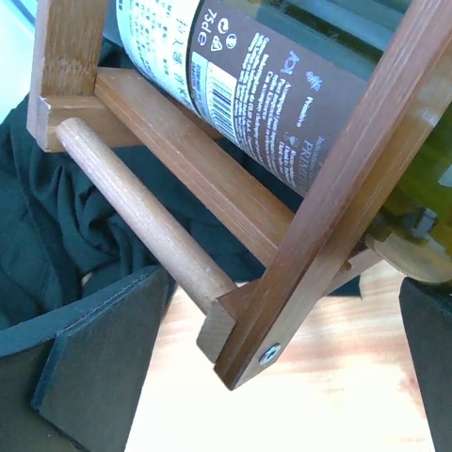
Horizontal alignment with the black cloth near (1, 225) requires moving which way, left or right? Left, that's it.
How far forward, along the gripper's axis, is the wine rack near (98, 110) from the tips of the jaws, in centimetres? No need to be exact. 5 centimetres or so.
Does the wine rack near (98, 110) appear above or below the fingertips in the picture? In the picture, the wine rack near (98, 110) is above the fingertips.
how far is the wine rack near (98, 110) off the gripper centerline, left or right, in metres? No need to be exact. For the wine rack near (98, 110): 0.07 metres to the left.
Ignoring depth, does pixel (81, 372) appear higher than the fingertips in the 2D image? No.
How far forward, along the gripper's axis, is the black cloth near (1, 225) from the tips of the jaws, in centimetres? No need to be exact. Looks like 10 centimetres.
